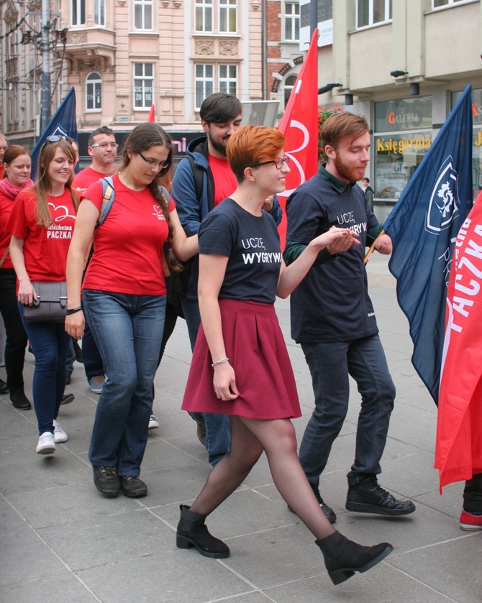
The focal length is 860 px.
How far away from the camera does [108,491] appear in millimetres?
4445

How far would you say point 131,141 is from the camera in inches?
176

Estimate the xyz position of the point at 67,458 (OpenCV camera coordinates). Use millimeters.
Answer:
(-1047, 945, 5203)

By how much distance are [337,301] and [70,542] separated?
64.4 inches

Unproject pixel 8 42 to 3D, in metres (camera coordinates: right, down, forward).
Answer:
(-13.99, -15.62, 51.94)

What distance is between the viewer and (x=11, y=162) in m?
6.48

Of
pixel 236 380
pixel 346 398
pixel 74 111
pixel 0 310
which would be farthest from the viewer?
pixel 74 111

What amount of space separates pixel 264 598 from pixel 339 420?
1052mm

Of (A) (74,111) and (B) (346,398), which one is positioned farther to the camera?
(A) (74,111)

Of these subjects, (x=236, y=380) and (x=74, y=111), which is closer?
(x=236, y=380)

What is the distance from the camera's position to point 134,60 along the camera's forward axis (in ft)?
141

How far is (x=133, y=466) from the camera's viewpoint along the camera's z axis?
4.60 metres

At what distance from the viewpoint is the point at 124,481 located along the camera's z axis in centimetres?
454

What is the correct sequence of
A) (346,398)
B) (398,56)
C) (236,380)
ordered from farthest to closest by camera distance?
(398,56) > (346,398) > (236,380)

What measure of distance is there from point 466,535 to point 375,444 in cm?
59

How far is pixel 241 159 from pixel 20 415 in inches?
135

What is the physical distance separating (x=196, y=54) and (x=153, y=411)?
38801 mm

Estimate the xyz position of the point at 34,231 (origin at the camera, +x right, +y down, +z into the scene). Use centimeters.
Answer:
(-129, -44, 540)

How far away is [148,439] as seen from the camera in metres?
5.64

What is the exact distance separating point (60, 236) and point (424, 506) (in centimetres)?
275

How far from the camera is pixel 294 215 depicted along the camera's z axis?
4.02 m

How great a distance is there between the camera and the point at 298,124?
26.3 feet

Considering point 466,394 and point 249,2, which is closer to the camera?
point 466,394
